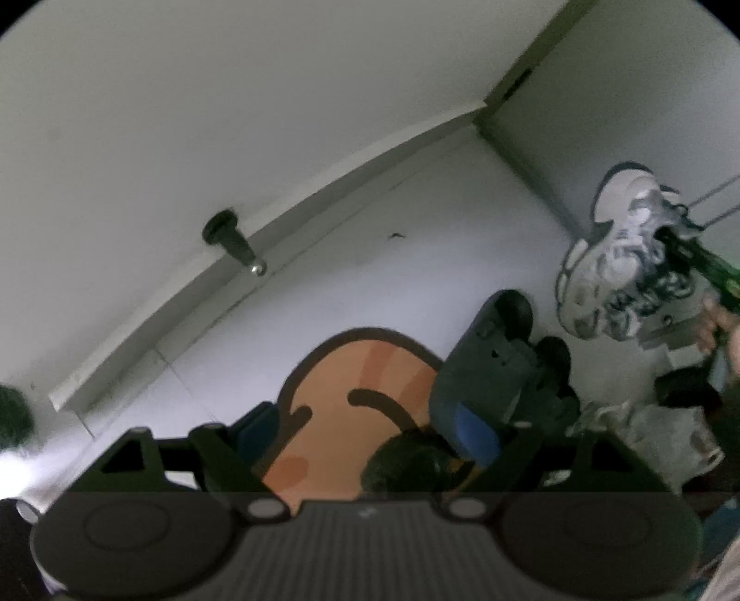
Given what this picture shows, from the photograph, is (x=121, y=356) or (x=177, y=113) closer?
(x=177, y=113)

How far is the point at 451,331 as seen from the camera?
20.53 inches

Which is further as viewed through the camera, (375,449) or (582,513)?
(375,449)

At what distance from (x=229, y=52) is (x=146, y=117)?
0.07m

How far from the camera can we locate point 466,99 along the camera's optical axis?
0.55 meters

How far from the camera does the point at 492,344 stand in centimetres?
45.1

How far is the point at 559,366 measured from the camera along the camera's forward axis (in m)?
0.54

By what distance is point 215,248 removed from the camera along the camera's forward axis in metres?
0.35

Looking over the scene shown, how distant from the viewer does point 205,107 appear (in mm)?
182

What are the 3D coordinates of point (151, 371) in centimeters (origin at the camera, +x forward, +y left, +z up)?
(36.7, 26.9, -5.7)

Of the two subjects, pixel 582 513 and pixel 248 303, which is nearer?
pixel 582 513

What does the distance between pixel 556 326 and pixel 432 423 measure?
14.20 inches

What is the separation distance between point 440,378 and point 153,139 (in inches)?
16.80

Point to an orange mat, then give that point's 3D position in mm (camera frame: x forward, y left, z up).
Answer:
[351,406], at (439, 19, -105)

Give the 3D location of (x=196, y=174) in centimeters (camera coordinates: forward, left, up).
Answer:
(23.6, 13.8, 12.3)

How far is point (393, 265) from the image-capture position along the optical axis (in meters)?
0.52

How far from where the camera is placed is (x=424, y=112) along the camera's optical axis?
18.80 inches

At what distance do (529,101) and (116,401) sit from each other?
916 mm
